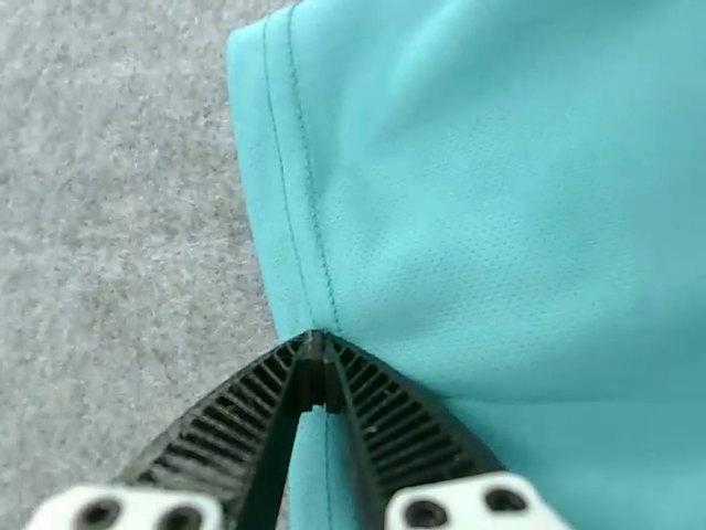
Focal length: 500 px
What's the depth to the surface at (36, 23)? No need to be exact. Say it as you would aloud.
=> Seventeen centimetres
farther from camera: the surface at (702, 152) or the surface at (82, 381)?
=> The surface at (82, 381)
Distance of the surface at (212, 93) from the lens? No need to be exact. Say it as you would aloud.
=> Fourteen centimetres
